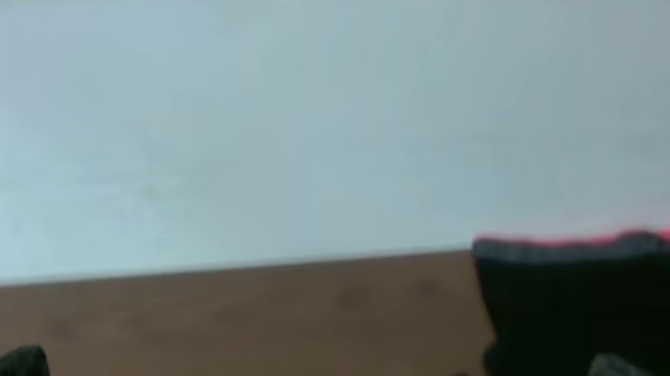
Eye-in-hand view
- How far into the scene is the surface at <655, 321>, counting from the camera? Reply in plain English.
- From the viewpoint of this photo, the surface at <655, 321> is 52.1cm away.
- How far does the white wall at <291, 134> lie from the point of view of this shot? Reply in plain English.
- From the lens, the white wall at <291, 134> is about 63.1cm away.
- Depth estimate for the surface at <562, 137>, please. Reply in plain English.
- The picture puts the surface at <562, 137> at a depth of 64.0cm.
- Find the distance between the surface at <196, 57> and the camera. Reply in plain English.
- The estimated depth of the surface at <196, 57> from the camera is 59.7cm.
- Is the black garment at <640, 340> more in the foreground than the surface at <269, 256>?
- yep
- what is distance of the surface at <77, 301> to the camera
Reply in plain English.
- In this image, the depth of the surface at <77, 301> is roughly 65.7cm.
